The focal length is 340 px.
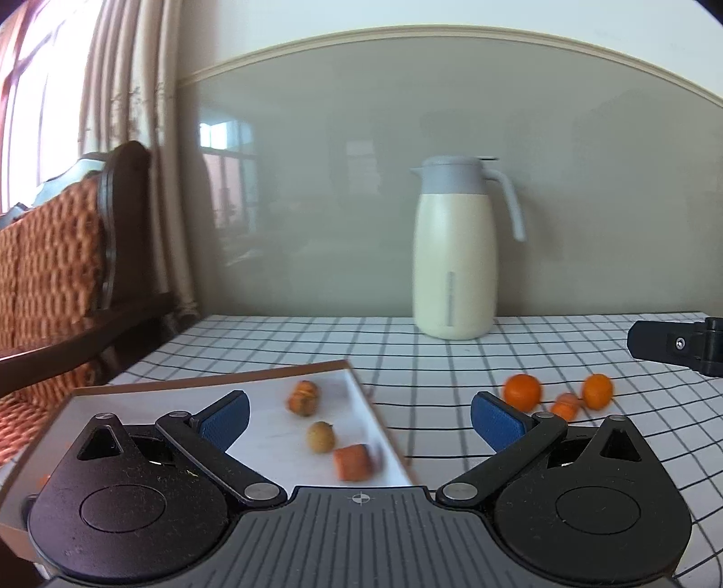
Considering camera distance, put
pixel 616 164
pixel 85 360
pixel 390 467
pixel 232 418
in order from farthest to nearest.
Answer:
pixel 616 164 > pixel 85 360 > pixel 390 467 > pixel 232 418

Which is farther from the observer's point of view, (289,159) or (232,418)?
(289,159)

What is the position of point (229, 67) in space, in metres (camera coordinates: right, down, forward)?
(-0.282, -0.525, 0.544)

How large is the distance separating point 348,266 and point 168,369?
365 mm

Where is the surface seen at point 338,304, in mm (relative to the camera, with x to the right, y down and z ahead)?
(-44, -15, 651)

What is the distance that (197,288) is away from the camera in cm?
69.7

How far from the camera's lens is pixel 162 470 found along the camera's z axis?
61 millimetres

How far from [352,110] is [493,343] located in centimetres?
47.3

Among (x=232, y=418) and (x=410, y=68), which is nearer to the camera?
(x=232, y=418)

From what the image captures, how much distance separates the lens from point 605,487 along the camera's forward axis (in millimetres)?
52

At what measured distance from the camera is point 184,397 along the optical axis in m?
0.309

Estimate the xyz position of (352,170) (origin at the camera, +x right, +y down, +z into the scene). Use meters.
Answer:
(-0.017, -0.257, 0.577)

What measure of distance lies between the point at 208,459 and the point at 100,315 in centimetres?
58.2

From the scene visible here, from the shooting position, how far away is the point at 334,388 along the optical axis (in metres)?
0.340

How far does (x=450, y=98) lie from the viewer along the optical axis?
1.663 feet

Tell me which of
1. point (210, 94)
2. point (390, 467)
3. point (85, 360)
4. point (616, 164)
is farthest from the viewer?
point (210, 94)

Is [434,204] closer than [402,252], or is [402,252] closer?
[434,204]

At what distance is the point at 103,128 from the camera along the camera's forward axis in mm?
531

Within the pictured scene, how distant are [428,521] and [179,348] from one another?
550 millimetres

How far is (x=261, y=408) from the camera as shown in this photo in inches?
12.90

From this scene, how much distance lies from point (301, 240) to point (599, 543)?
63.8cm

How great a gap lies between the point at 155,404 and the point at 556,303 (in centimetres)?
66.3

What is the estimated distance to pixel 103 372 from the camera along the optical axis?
0.507m
